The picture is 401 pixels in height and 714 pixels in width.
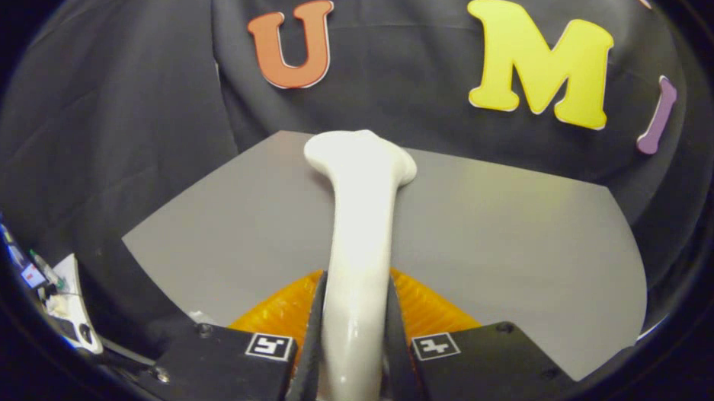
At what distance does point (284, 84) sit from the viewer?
54.4 centimetres

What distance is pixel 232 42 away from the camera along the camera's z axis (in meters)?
0.474

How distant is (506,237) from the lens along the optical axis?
0.175 metres

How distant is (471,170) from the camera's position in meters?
0.264

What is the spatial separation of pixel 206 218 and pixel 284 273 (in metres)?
0.108

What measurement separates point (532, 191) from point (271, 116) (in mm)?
630

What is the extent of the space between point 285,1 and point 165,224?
1.991 ft

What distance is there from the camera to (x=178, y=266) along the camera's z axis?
0.502 ft

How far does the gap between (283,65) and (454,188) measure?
54.2cm

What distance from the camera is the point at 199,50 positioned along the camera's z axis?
1.552 feet

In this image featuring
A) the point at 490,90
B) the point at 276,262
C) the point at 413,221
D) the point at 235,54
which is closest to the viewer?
the point at 276,262

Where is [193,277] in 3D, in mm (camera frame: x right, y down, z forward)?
(-124, 71, 147)

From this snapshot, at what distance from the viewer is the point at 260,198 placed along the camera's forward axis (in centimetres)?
22.8

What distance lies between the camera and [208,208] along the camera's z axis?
215 mm

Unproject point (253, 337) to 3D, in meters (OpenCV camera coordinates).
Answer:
(-0.037, 0.058, 0.069)

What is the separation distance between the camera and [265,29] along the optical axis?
44.0 cm

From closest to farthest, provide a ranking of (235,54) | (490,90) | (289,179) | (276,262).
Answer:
(276,262) → (289,179) → (490,90) → (235,54)

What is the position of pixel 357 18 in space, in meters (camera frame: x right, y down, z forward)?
(0.000, -0.440, 0.380)

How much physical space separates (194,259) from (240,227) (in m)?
0.054

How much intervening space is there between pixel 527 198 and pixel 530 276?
0.115 metres

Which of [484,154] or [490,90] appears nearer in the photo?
[490,90]

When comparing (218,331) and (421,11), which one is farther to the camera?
(421,11)

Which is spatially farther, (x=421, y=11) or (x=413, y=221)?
(x=421, y=11)
